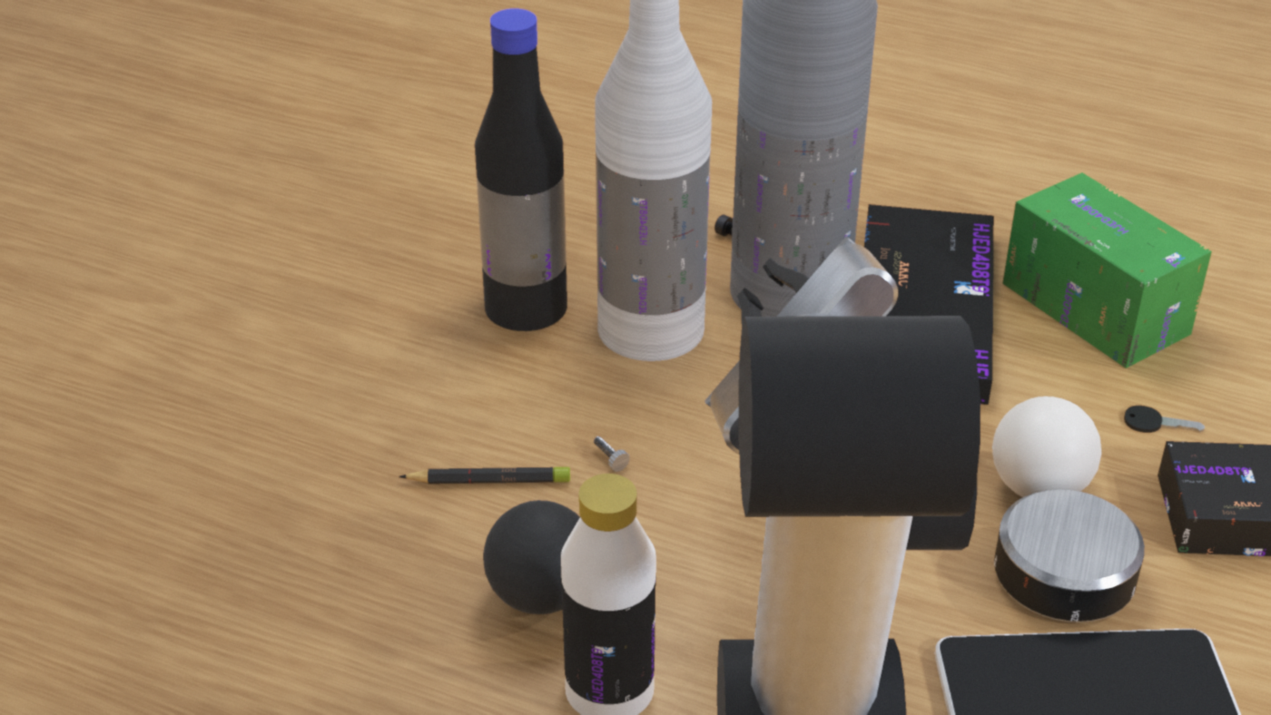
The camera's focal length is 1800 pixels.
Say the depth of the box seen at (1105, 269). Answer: 1.228 meters
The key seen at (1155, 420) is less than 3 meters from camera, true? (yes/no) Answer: yes
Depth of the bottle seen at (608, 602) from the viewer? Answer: 0.943 meters
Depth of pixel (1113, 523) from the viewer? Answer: 1.078 meters
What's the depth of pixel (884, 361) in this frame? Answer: 0.644 meters
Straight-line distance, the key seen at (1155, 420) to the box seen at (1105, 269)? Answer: 0.109 meters
